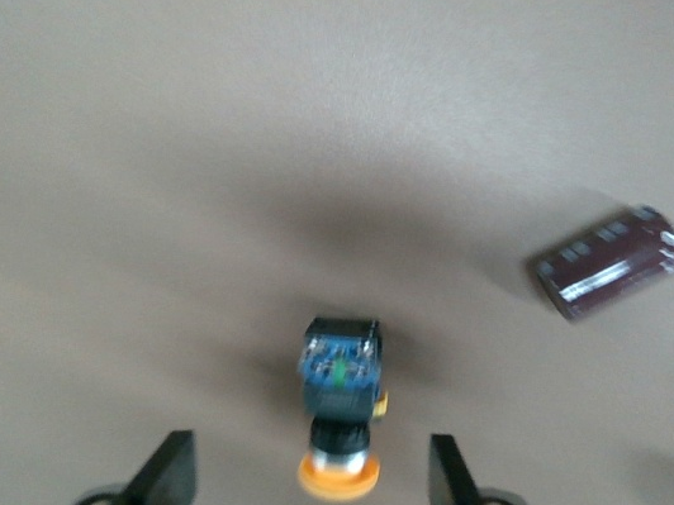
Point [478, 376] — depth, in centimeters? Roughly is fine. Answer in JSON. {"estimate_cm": 24}
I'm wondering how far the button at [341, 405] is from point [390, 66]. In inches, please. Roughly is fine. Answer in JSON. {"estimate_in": 6}
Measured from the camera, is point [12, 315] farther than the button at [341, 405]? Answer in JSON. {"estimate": true}
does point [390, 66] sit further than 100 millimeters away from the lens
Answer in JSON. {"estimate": true}
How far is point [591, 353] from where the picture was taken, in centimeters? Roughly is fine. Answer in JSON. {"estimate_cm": 23}
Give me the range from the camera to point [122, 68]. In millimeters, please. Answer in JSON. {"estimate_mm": 230}
